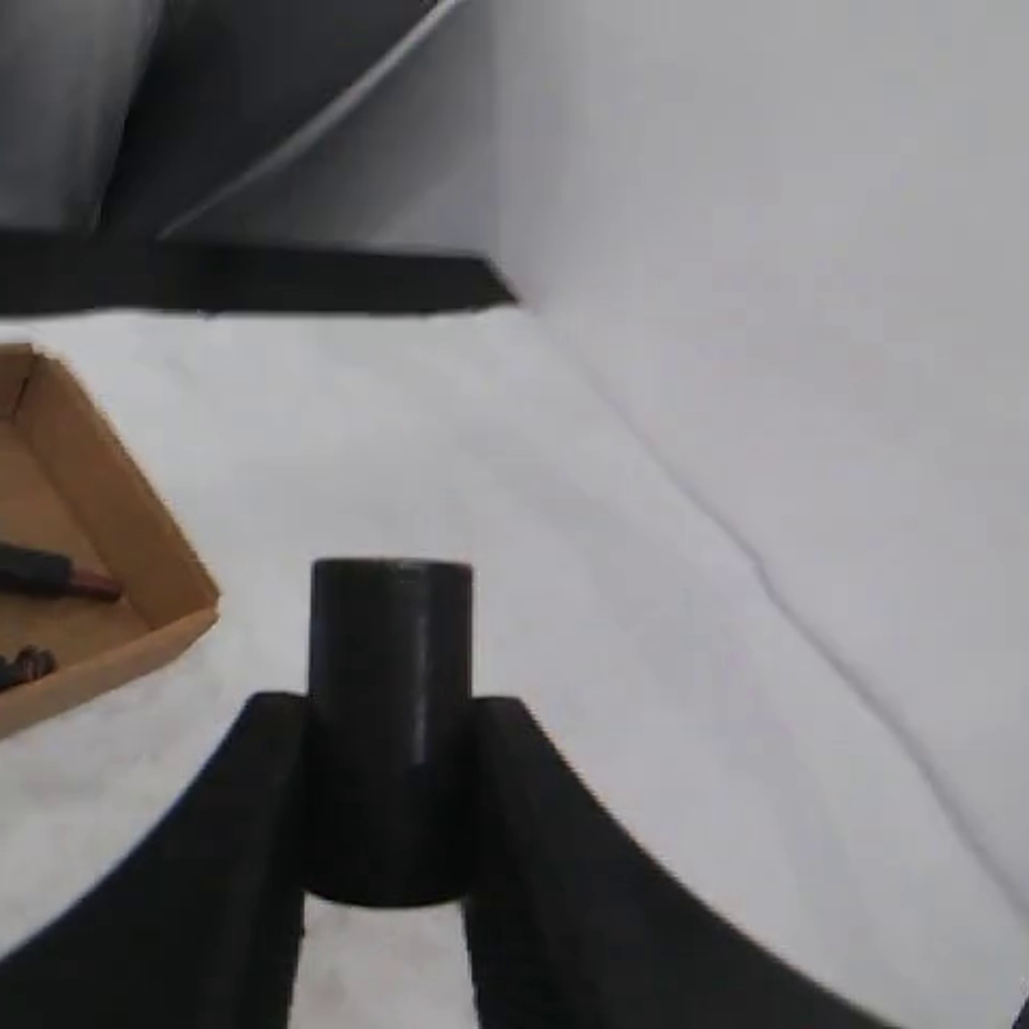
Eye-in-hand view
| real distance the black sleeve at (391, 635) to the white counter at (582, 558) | 61 cm |
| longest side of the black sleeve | 3 cm |
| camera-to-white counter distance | 70 cm |
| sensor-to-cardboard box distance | 46 cm |
